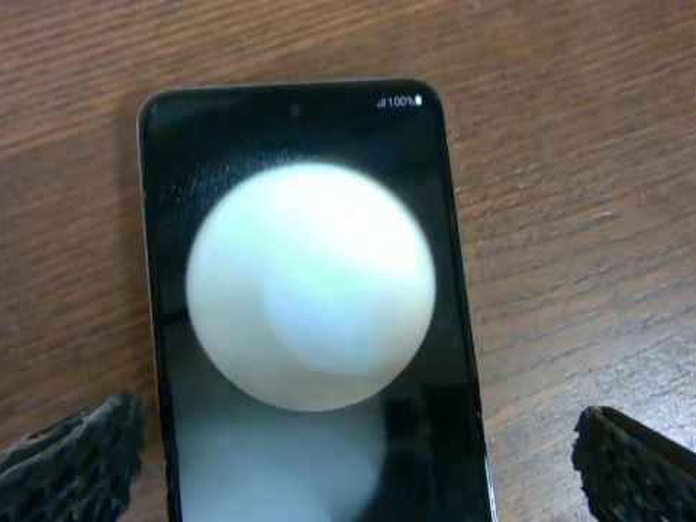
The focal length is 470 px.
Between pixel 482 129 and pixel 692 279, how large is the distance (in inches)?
2.87

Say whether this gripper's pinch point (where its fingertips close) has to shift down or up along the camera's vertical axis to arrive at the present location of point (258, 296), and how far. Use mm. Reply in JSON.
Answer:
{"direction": "up", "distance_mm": 26}

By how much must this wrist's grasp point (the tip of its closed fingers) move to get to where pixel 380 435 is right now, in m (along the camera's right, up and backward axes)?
(0.004, -0.006, -0.013)

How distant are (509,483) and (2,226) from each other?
0.137 m

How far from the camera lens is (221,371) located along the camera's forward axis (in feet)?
0.346

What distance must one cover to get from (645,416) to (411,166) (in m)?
0.091

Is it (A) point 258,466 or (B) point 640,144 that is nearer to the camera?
(A) point 258,466

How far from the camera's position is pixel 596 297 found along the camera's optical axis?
0.124 meters

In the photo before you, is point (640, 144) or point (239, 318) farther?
point (640, 144)

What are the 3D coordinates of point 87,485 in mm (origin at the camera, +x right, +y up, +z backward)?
(-44, -38, -81)

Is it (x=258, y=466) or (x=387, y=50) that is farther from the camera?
(x=387, y=50)

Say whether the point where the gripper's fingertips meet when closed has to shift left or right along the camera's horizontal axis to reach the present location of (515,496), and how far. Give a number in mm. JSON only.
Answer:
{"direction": "right", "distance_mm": 39}

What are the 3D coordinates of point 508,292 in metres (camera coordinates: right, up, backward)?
(0.042, -0.008, -0.122)

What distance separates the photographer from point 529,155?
127 millimetres

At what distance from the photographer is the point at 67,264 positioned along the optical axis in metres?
0.113

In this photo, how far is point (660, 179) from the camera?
5.10 inches

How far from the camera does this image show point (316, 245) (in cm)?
11.1

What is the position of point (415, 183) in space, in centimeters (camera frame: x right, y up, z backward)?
(1.7, 1.9, -11.5)

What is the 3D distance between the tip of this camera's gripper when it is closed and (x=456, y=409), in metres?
0.027

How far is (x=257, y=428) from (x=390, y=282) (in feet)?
0.146

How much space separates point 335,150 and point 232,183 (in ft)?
0.084

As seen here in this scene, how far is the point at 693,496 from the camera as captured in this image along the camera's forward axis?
6.4 cm

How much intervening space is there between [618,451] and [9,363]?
12.9 centimetres

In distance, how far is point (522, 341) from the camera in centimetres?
12.1

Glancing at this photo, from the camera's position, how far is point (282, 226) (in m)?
0.111
